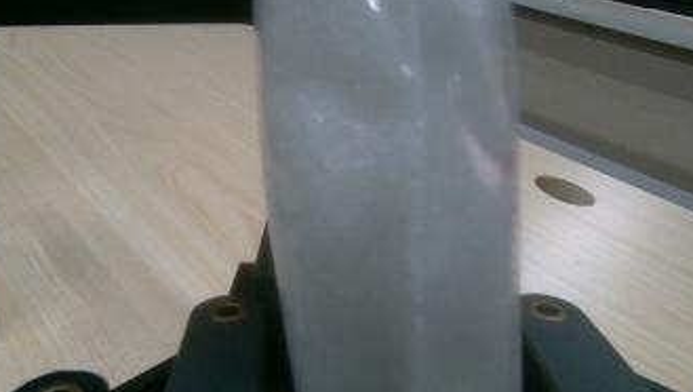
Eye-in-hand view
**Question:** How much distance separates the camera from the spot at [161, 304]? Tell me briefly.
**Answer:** Measured from the camera, the spot at [161, 304] is 20.3 cm away.

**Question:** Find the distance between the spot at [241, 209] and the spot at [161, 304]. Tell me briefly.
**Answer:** Straight-line distance, the spot at [241, 209] to the spot at [161, 304]: 9.0 cm.

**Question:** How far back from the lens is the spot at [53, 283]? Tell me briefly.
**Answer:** Measured from the camera, the spot at [53, 283] is 19.9 cm away.

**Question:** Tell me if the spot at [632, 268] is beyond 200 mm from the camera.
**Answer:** yes

